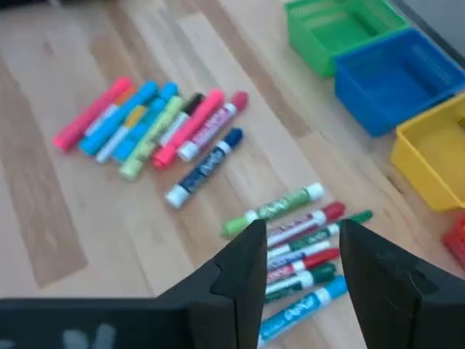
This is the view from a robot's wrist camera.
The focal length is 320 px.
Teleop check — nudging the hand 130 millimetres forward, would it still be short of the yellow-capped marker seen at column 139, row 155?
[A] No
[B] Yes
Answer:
[B] Yes
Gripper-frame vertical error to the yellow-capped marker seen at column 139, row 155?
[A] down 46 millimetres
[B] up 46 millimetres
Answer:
[A] down 46 millimetres
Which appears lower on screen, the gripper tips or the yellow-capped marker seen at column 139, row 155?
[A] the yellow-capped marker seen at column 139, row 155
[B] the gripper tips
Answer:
[B] the gripper tips
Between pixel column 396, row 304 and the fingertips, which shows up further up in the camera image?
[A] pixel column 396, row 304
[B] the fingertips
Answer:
[B] the fingertips
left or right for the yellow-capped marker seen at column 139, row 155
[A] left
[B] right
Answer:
[A] left
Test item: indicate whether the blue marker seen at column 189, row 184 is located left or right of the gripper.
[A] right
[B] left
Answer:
[B] left
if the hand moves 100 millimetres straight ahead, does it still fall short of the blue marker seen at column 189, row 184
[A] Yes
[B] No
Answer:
[A] Yes
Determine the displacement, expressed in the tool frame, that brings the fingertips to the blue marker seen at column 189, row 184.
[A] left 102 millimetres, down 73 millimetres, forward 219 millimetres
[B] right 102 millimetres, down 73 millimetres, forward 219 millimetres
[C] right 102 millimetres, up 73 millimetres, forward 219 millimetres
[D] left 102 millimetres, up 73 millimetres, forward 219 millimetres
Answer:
[A] left 102 millimetres, down 73 millimetres, forward 219 millimetres
